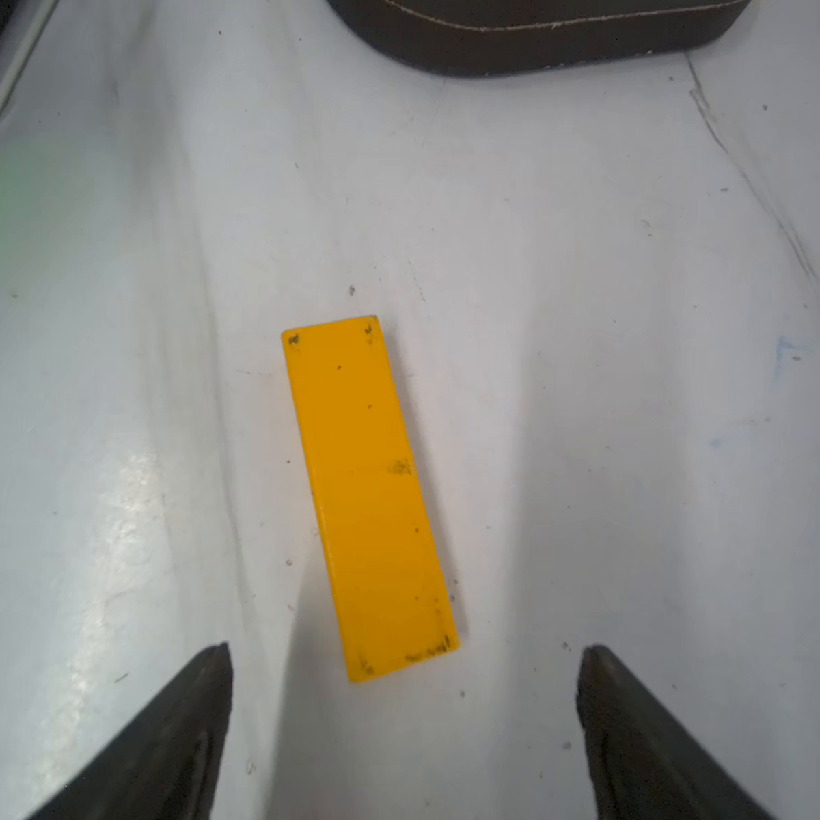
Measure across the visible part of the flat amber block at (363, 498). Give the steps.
Real size ≈ 2.8 cm
Opposite edges: (314, 508), (419, 487)
Size in the image = √((419 - 314)² + (508 - 487)²) = 107 px
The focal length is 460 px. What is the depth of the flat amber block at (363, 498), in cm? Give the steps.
Distance = focal length × real size / size in the image = 460 × 2.8 / 107 = 12.0 cm
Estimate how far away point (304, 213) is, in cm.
15.7
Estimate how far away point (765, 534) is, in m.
0.15
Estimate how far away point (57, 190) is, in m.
0.15
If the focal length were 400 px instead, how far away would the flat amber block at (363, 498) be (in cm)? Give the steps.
Distance = focal length × real size / size in the image = 400 × 2.8 / 107 = 10.5 cm
